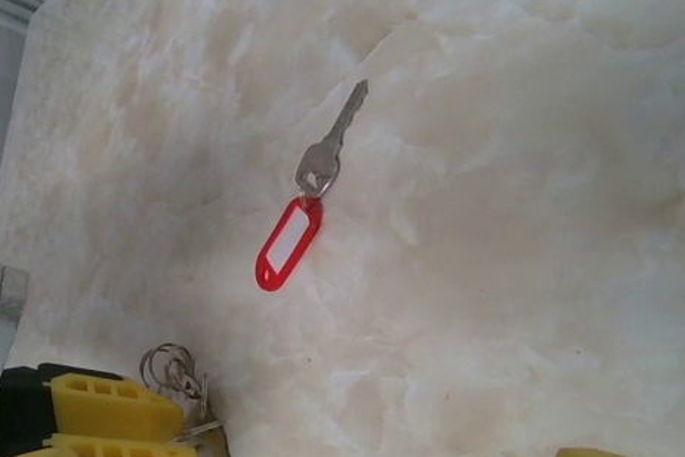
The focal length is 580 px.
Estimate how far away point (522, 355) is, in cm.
17.3
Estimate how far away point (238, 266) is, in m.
0.290
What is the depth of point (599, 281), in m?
0.160
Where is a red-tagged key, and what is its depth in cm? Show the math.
Location: (299, 225)
Opposite edges: (260, 288), (314, 199)
Span in pixels = √((314 - 260)² + (288 - 199)²) = 104 px
Physical span ≈ 4.9 cm
Depth = focal length × physical span / span in pixels = 580 × 4.9 / 104 = 27.3 cm
